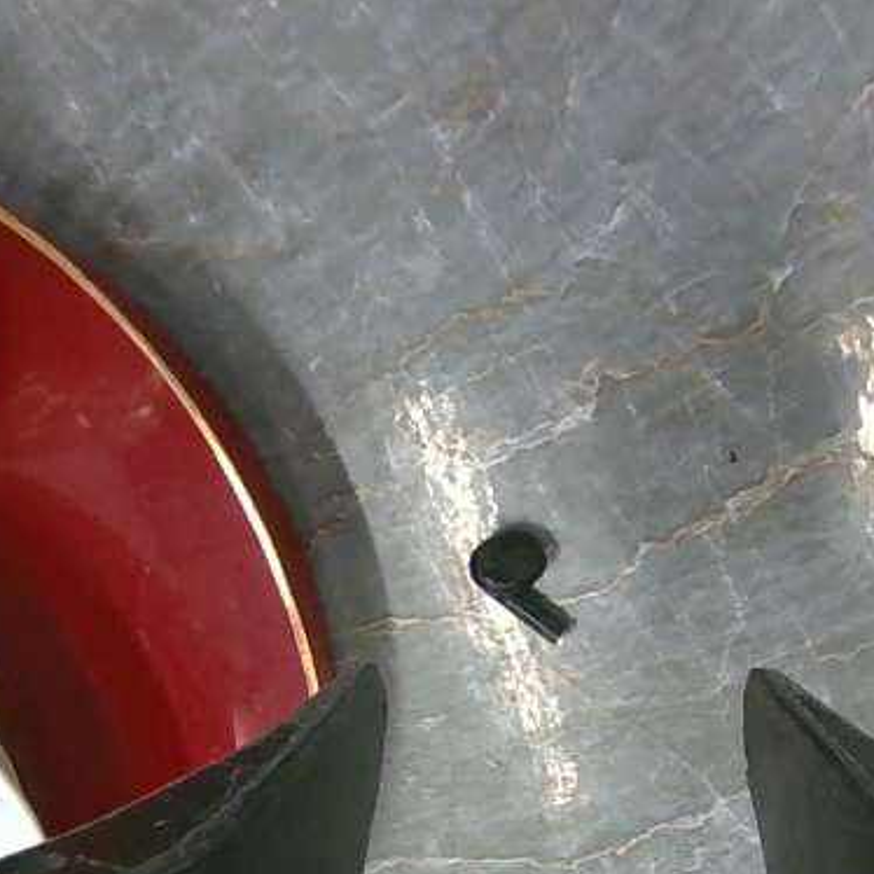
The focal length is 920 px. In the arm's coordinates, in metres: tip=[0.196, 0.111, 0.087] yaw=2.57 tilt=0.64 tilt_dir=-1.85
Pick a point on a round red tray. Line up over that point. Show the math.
Round red tray: pixel (139, 536)
Going straight down, the gripper lands at: (633, 566)
Error right in the picture ~ -0.132 m
Error up in the picture ~ 0.004 m
Picture right, in the arm's axes = (cos(yaw), sin(yaw)) = (cos(2.57), sin(2.57)) = (-0.841, 0.541)
Picture up, in the arm's axes = (-sin(yaw), cos(yaw)) = (-0.541, -0.841)
Move = error right * picture right + error up * picture up = -0.132 * (-0.841, 0.541) + 0.004 * (-0.541, -0.841) = (0.109, -0.075) m
Target = tip + move = (0.196, 0.111) + (0.109, -0.075) = (0.305, 0.036) m
Length of the move = sqrt(0.109**2 + (-0.075)**2) = 0.132 m
Lined up already (within 0.02 m)? 0.132 >= 0.02, so no
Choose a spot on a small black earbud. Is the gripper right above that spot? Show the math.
Small black earbud: pixel (515, 580)
Going straight down, the gripper lands at: (633, 566)
Error right in the picture ~ -0.027 m
Error up in the picture ~ -0.002 m
Picture right, in the arm's axes = (cos(yaw), sin(yaw)) = (cos(2.57), sin(2.57)) = (-0.841, 0.541)
Picture up, in the arm's axes = (-sin(yaw), cos(yaw)) = (-0.541, -0.841)
Move = error right * picture right + error up * picture up = -0.027 * (-0.841, 0.541) + (-0.002) * (-0.541, -0.841) = (0.024, -0.013) m
Target = tip + move = (0.196, 0.111) + (0.024, -0.013) = (0.220, 0.098) m
Length of the move = sqrt(0.024**2 + (-0.013)**2) = 0.027 m
Lined up (within 0.02 m)? 0.027 >= 0.02, so no
